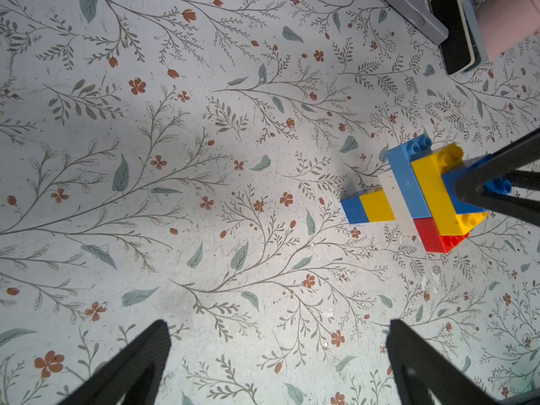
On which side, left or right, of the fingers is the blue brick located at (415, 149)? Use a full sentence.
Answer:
Compared with the jaws, the blue brick located at (415, 149) is off to the right.
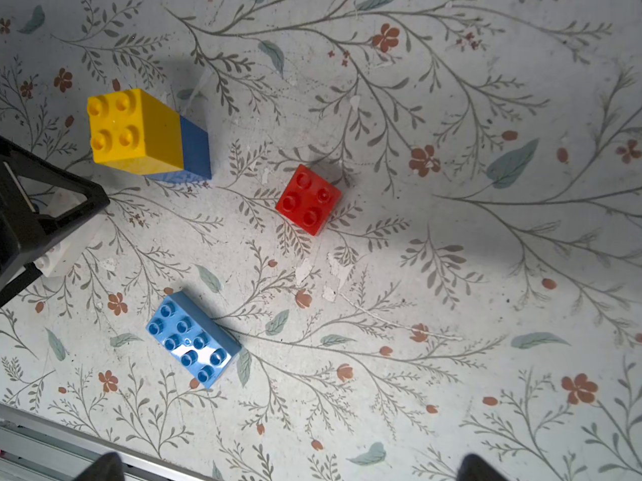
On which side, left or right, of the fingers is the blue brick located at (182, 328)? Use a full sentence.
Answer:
Compared with the jaws, the blue brick located at (182, 328) is off to the left.
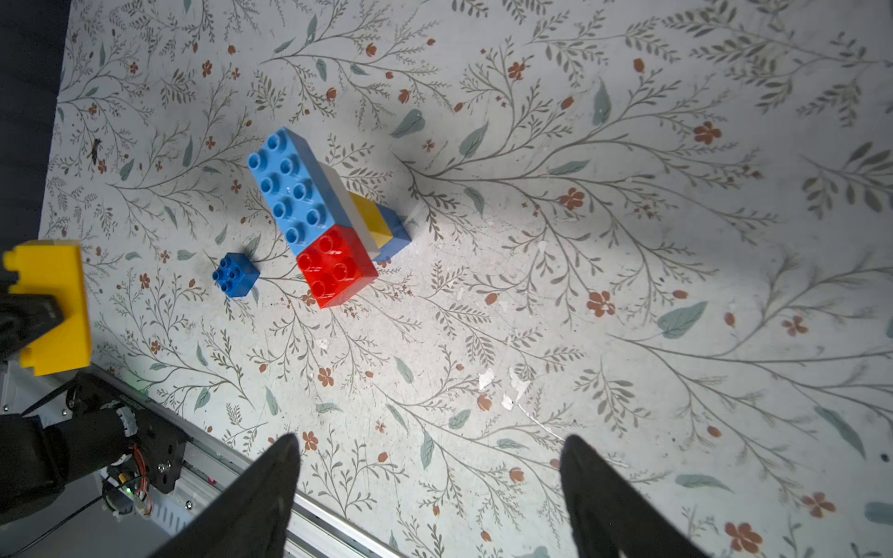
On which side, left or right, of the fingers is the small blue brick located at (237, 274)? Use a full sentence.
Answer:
Compared with the jaws, the small blue brick located at (237, 274) is off to the left.
